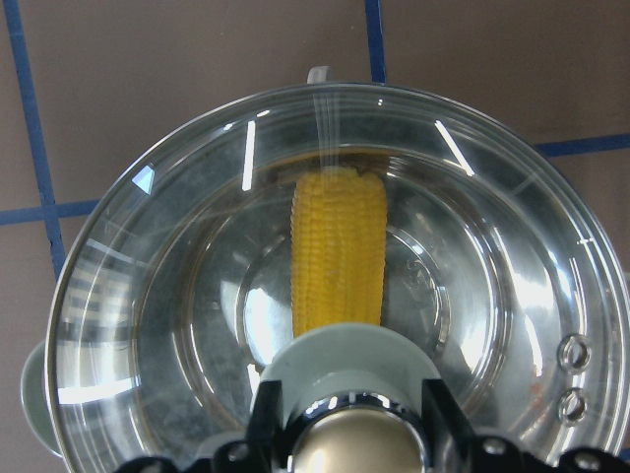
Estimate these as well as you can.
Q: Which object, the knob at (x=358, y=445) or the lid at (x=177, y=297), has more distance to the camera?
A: That would be the lid.
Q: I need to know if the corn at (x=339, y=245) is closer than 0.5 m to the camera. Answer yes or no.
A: yes
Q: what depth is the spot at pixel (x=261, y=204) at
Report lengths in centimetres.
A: 26.2 cm, roughly.
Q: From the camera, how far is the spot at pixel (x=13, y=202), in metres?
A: It's about 0.321 m away.
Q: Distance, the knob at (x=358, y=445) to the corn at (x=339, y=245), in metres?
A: About 0.113 m apart.
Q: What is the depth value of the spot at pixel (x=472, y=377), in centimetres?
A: It's about 27.9 cm away.
